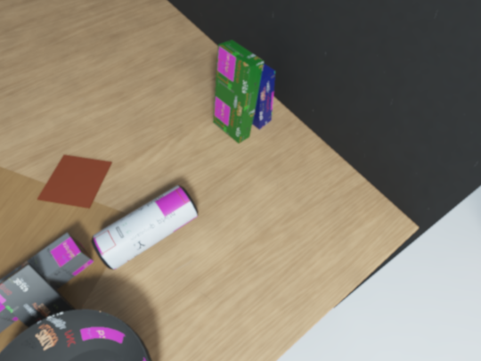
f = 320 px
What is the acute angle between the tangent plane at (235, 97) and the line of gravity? Roughly 11 deg.
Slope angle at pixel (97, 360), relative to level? Roughly 0 deg.
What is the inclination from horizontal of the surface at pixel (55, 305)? Roughly 46 deg.
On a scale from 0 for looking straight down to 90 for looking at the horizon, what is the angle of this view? Roughly 30 deg.
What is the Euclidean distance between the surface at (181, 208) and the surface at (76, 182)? Roughly 19.8 cm.
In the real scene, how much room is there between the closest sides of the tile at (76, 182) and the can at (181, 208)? Roughly 6.7 cm.
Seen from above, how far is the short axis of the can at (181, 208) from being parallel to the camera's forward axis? Roughly 35 deg.
